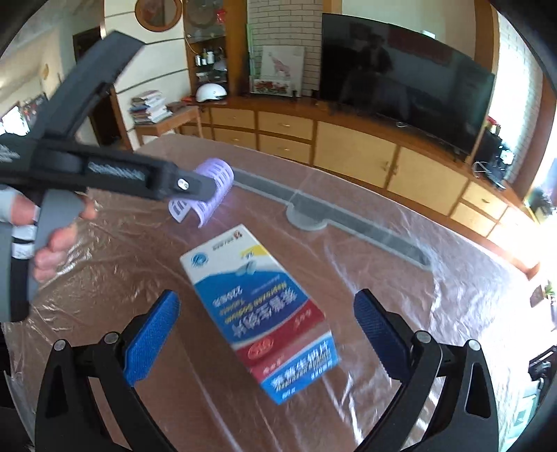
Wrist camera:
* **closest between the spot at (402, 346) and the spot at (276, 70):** spot at (402, 346)
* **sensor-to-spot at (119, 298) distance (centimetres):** 14.7
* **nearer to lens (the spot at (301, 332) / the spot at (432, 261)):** spot at (301, 332)
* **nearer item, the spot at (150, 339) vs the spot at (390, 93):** spot at (150, 339)
